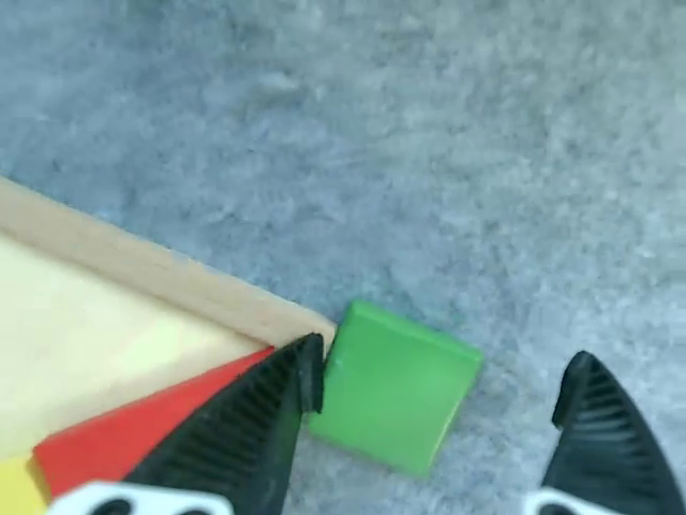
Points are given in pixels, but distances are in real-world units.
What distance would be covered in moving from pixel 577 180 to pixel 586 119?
1.5 cm

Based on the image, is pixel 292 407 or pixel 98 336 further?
pixel 98 336

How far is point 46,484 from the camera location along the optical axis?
12.3cm

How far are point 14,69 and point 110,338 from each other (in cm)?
7.2

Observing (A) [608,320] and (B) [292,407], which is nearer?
(B) [292,407]

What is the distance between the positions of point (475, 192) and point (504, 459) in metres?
0.07

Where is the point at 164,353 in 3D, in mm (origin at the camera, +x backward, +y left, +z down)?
(-127, 50, 25)

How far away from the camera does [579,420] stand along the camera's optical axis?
0.09 metres

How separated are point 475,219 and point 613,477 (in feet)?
0.21

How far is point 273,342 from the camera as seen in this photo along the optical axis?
121 millimetres

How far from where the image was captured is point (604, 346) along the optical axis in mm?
126

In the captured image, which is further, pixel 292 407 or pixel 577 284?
pixel 577 284

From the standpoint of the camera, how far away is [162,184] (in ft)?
0.41

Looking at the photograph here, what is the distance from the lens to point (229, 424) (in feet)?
0.30

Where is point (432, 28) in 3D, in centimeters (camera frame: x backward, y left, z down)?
(-11.9, -1.9, -5.6)

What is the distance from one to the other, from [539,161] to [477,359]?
0.170 ft

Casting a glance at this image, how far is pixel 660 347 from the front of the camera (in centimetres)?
12.7

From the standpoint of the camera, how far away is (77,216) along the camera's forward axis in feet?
0.39

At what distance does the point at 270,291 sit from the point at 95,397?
54 millimetres

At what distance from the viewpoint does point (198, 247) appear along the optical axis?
0.13 metres

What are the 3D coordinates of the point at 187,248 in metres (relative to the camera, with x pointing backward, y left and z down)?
(-0.126, 0.044, -0.003)
